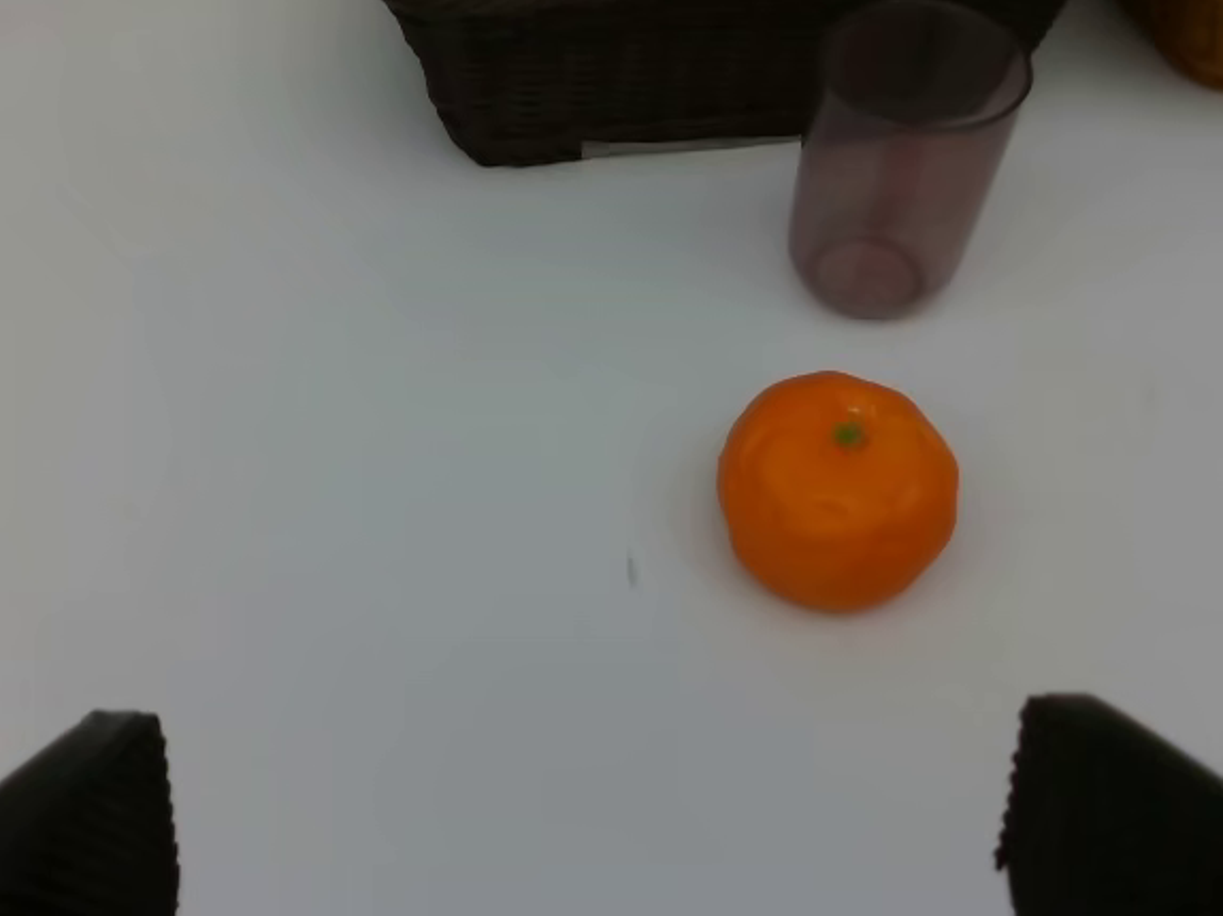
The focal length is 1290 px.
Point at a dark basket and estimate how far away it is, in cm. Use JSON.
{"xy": [676, 47], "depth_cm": 50.6}
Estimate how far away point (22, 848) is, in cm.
8.8
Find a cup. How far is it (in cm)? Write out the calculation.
Location: (927, 79)
Endpoints: (831, 306), (951, 6)
Size in the image = sqrt((951 - 831)^2 + (306 - 6)^2) = 323 px
True size: about 11.3 cm
Depth = focal length * true size / size in the image = 1290 * 11.3 / 323 = 45.1 cm
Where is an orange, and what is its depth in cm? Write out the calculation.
Location: (836, 480)
Endpoints: (750, 406), (919, 575)
Size in the image = sqrt((919 - 750)^2 + (575 - 406)^2) = 239 px
True size: about 7.4 cm
Depth = focal length * true size / size in the image = 1290 * 7.4 / 239 = 39.9 cm
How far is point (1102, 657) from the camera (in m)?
0.415
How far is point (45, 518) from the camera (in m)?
0.452
